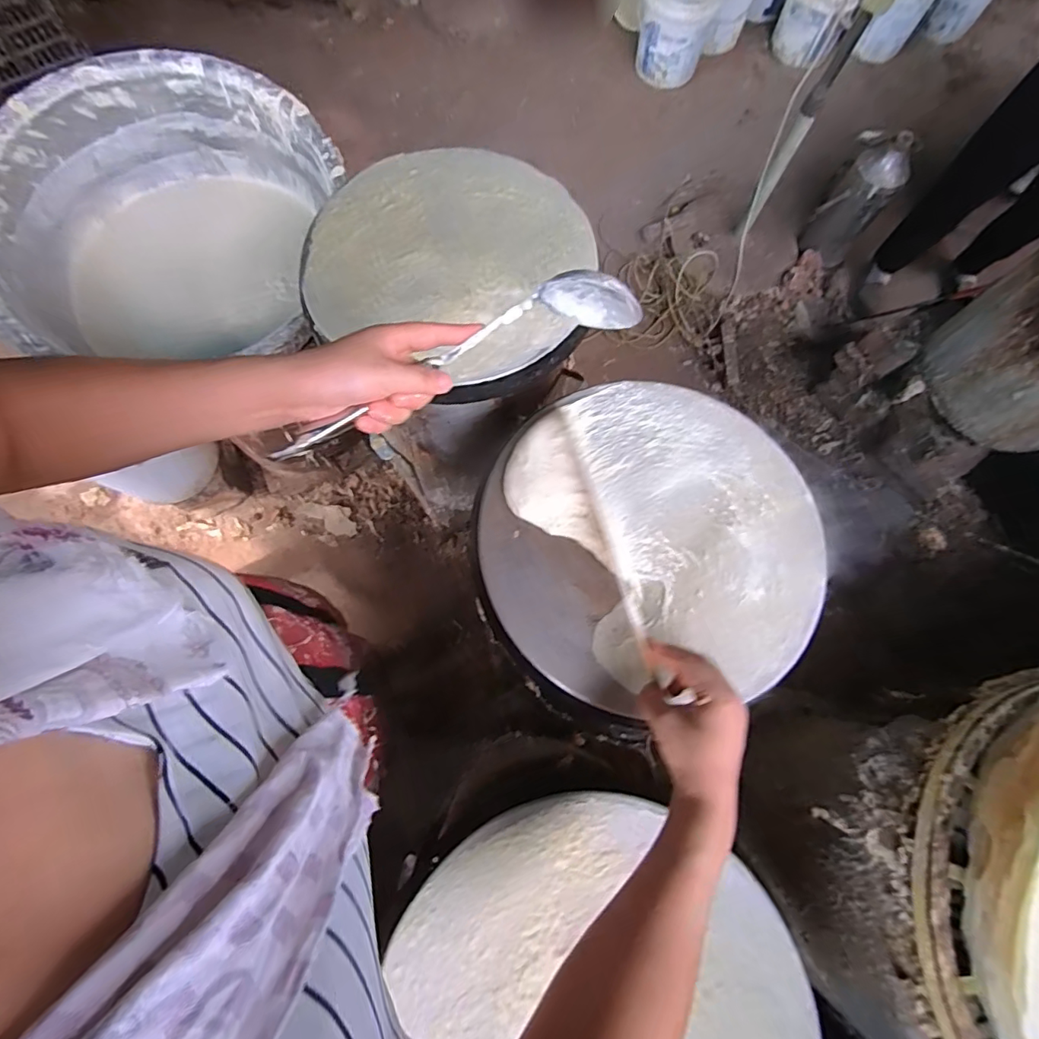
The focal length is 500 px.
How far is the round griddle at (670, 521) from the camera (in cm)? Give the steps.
Opposite edges: (474, 552), (829, 555)
Actual size ≈ 37.4 cm
Apparent size = √((829 - 474)² + (555 - 552)²) = 355 px
Depth = focal length × actual size / apparent size = 500 × 37.4 / 355 = 52.7 cm
